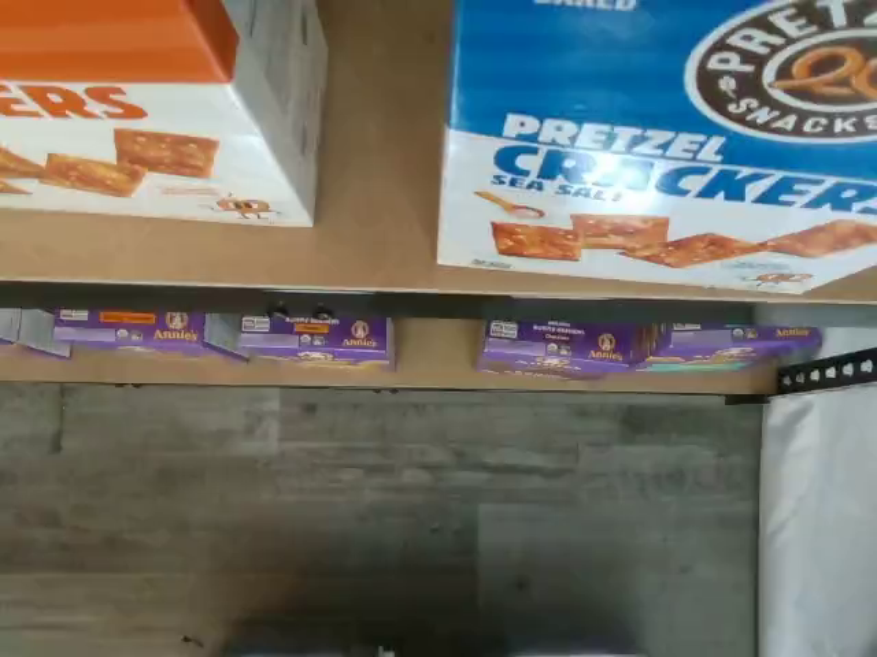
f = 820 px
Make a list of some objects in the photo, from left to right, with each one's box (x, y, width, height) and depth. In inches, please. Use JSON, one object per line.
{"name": "orange and white cracker box", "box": [0, 0, 328, 226], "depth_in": 8.0}
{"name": "purple snack box", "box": [53, 309, 194, 51], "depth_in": 30.0}
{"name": "purple snack box", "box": [240, 316, 155, 54], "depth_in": 30.0}
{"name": "blue pretzel cracker box", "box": [438, 0, 439, 293], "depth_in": 7.3}
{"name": "purple snack box", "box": [478, 320, 184, 59], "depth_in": 30.2}
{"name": "purple snack box", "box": [637, 324, 185, 48], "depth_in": 31.0}

